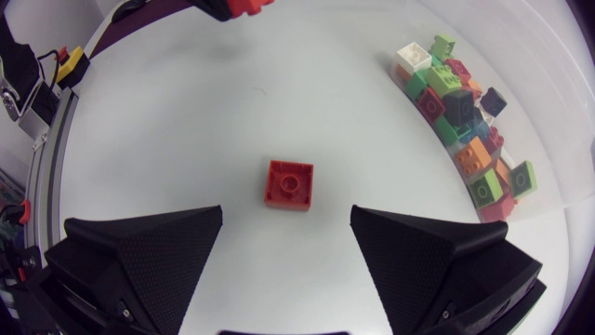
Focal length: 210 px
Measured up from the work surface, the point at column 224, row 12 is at 11.1 centimetres.
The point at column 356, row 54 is 0.0 centimetres above the work surface.
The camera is 16.3 centimetres above the work surface.
